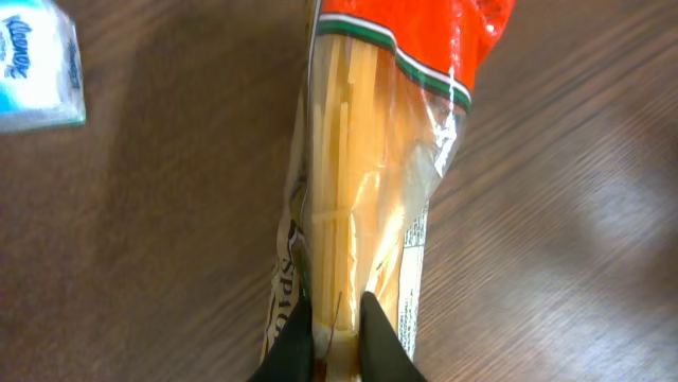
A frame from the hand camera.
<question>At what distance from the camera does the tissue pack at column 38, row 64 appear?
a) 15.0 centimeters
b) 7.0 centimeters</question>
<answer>a</answer>
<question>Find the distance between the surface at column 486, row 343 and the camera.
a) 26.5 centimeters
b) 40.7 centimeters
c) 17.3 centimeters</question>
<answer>c</answer>
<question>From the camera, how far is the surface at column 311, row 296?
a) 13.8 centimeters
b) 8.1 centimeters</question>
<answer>b</answer>
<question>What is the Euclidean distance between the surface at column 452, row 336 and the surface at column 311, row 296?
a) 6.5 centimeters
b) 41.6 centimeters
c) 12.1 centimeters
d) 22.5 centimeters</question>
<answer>c</answer>
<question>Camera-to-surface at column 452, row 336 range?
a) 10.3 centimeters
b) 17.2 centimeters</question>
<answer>b</answer>
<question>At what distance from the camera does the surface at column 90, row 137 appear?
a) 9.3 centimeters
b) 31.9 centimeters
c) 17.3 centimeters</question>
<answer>c</answer>
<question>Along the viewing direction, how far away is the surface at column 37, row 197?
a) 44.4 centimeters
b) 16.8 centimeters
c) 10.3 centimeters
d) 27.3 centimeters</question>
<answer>b</answer>
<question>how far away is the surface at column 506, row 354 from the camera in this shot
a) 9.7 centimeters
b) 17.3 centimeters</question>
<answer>b</answer>
